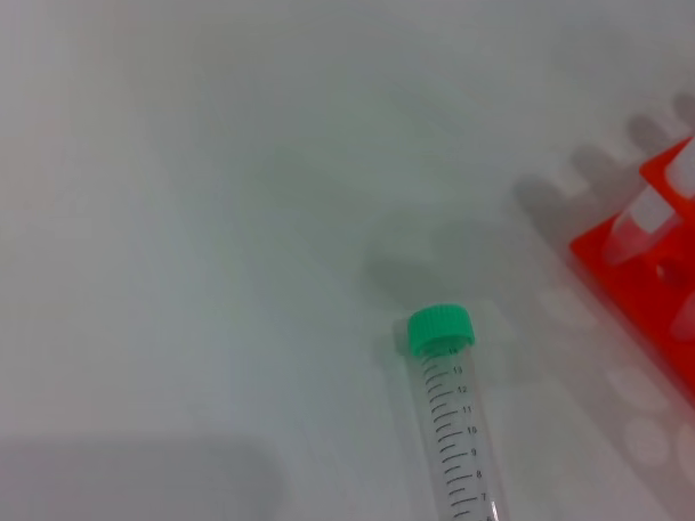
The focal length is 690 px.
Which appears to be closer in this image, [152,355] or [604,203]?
[152,355]

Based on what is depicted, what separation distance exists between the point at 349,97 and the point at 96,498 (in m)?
0.174

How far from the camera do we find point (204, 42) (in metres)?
0.275

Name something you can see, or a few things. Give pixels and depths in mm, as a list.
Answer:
- rack [655, 275]: 257 mm
- tube [457, 446]: 200 mm

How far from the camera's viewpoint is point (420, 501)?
0.202 metres

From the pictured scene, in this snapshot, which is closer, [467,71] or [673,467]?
[673,467]

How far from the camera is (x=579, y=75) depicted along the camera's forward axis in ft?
1.051

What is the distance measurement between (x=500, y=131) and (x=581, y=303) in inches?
3.19

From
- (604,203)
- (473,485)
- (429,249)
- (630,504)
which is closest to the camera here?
(473,485)

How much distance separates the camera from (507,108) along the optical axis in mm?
298

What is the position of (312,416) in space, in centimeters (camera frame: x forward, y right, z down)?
(20.8, -1.1, 4.7)

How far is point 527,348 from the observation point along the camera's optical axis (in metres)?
0.239

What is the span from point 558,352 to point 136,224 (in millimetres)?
149

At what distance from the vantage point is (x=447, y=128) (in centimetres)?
28.3

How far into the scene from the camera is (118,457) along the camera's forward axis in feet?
0.619

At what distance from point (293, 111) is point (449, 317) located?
0.349ft

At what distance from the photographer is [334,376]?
0.709ft

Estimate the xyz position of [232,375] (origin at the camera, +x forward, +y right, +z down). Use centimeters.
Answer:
(20.8, -3.5, 3.5)
